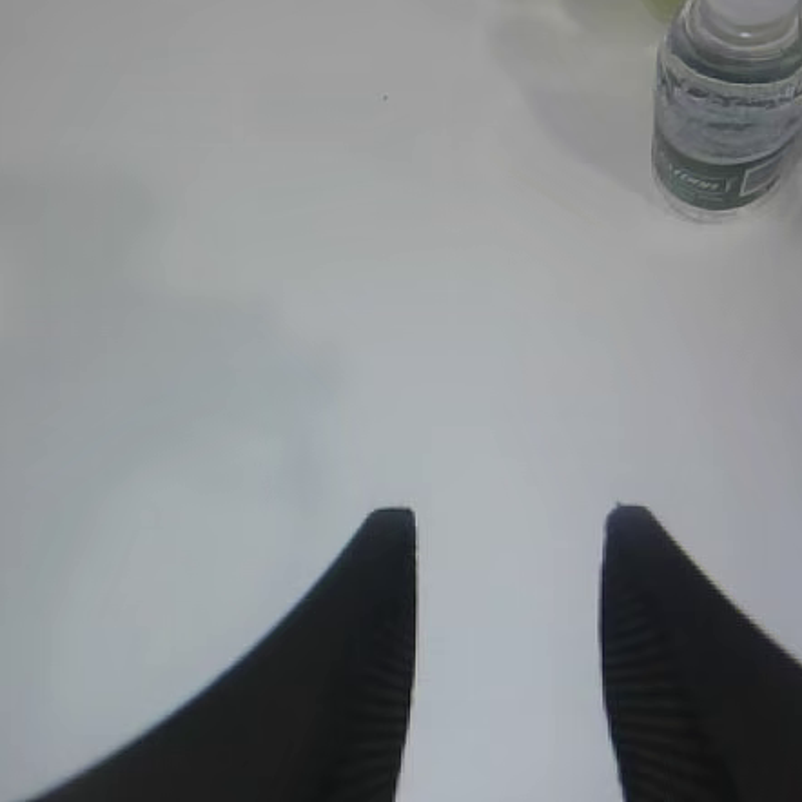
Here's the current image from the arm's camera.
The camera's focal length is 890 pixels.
(1) For the bottle at column 737, row 68, what's the left/right correction for the gripper? I need it in millimeters.
Solution: It's 80 mm right.
(2) in the cam frame, jaws up or down toward the bottle at column 737, row 68
Solution: Up in the wrist-cam view.
(3) After a 100 mm push forward along its pointing axis, is the end effector still shy of the bottle at column 737, row 68? (yes/no)
Solution: Yes.
